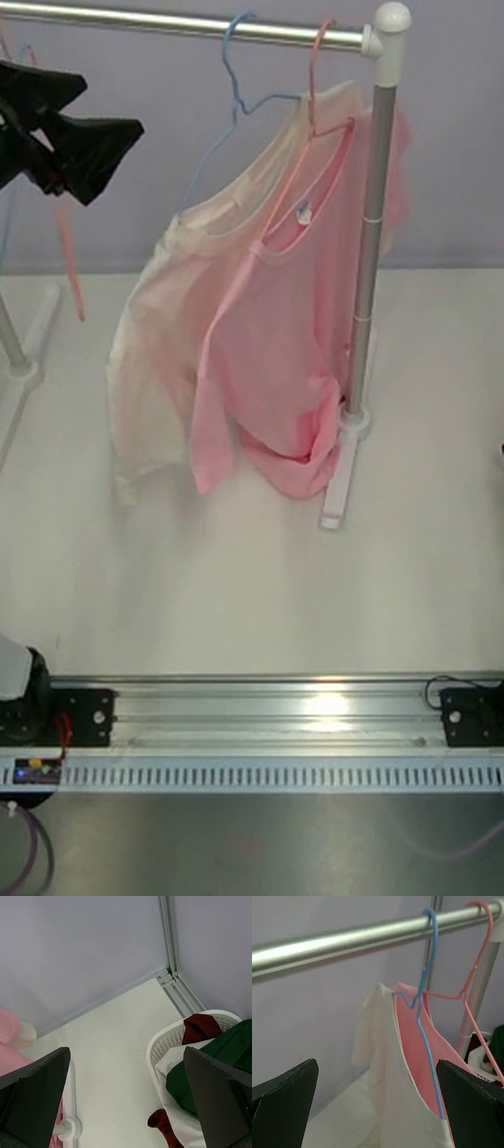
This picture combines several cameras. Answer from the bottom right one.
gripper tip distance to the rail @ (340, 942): 8.3 cm
